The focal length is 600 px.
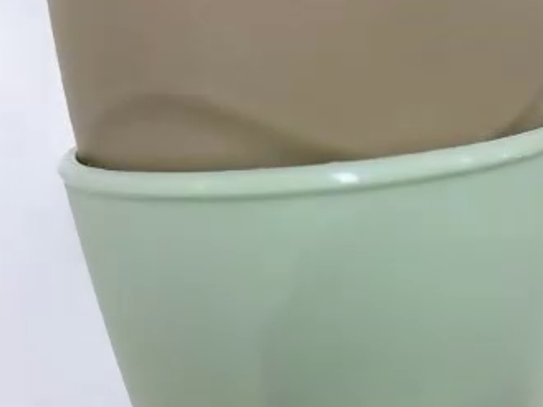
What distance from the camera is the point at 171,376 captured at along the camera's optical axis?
0.073 m

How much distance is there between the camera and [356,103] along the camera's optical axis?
0.059 metres

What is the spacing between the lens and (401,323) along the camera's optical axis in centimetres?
6.3

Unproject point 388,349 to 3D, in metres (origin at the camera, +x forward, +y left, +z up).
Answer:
(0.064, -0.013, -0.016)

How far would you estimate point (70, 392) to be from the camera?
31.3cm

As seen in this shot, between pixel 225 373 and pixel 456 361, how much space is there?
2.7 cm

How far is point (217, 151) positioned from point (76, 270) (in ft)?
0.989

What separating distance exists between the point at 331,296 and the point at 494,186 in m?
0.021

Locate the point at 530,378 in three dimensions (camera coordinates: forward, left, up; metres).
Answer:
(0.076, -0.036, -0.024)

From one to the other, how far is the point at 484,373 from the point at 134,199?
0.047 m

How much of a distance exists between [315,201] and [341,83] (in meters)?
0.012

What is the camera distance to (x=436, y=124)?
0.201ft

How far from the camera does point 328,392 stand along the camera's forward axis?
0.066 meters

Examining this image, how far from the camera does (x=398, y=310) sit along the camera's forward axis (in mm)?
62

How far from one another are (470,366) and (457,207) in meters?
0.022

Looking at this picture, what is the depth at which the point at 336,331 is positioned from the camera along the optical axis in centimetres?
6.3

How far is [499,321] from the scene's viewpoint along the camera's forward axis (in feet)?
0.221

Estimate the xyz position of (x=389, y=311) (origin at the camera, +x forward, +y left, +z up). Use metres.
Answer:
(0.062, -0.013, -0.011)
